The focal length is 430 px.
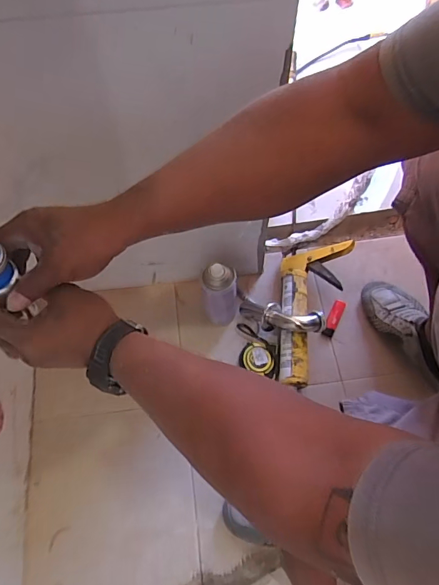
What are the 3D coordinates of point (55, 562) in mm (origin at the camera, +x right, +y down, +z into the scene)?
(-275, 452, 717)

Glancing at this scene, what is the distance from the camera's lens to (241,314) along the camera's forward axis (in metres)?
0.885

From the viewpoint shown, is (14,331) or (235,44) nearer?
(14,331)

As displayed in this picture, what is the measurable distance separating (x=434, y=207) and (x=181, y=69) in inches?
16.36

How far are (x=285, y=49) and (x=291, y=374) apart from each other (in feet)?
1.728

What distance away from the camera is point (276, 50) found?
0.486 meters

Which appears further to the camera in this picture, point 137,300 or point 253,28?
point 137,300

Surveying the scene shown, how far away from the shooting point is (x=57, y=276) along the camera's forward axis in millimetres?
395

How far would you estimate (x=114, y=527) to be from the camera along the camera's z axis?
74.5cm

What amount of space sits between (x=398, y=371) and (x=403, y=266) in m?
0.260

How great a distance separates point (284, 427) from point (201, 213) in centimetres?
21.0

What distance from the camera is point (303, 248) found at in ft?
3.094

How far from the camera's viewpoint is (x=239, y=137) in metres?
0.365

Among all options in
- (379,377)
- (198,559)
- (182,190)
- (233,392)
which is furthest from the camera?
(379,377)

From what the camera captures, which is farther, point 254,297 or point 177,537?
point 254,297

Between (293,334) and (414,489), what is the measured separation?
60.2cm

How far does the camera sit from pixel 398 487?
0.219m

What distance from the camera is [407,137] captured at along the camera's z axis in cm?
35.2

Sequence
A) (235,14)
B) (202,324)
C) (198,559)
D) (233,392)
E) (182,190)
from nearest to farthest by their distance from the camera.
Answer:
(233,392) → (182,190) → (235,14) → (198,559) → (202,324)

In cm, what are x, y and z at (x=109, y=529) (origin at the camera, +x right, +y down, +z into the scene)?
(-19.1, 41.2, 74.3)

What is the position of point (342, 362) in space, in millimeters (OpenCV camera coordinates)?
(248, 141, 865)

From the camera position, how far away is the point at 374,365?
2.747 ft

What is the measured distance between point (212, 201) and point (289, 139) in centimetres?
8.6
